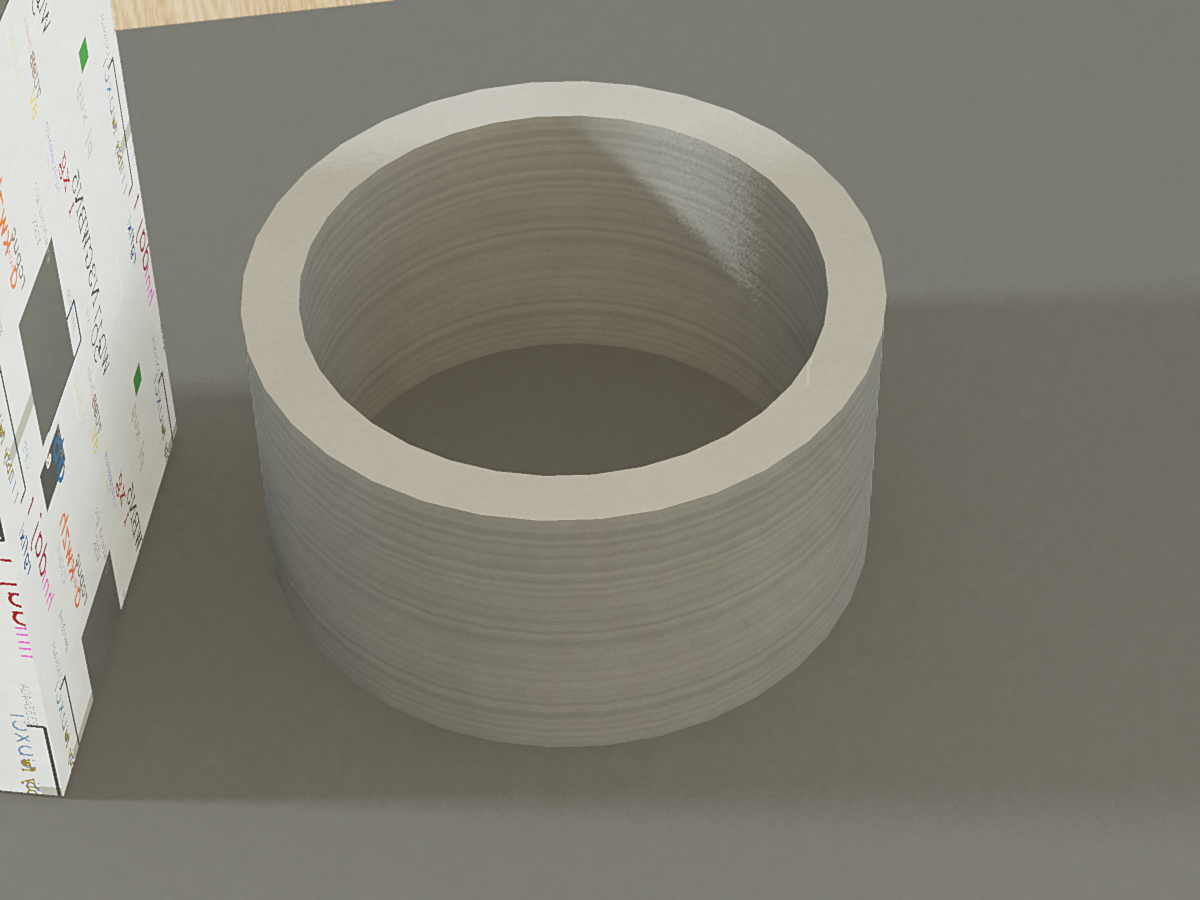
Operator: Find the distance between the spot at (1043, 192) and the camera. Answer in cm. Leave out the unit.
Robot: 52.9
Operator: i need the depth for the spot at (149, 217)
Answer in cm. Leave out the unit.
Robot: 52.7
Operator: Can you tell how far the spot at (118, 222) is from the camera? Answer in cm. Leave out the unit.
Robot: 44.3
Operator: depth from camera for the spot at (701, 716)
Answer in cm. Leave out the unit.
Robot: 44.7
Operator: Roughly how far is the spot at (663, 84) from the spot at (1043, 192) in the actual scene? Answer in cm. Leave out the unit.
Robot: 7.1
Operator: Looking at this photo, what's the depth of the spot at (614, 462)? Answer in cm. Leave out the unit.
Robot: 48.5
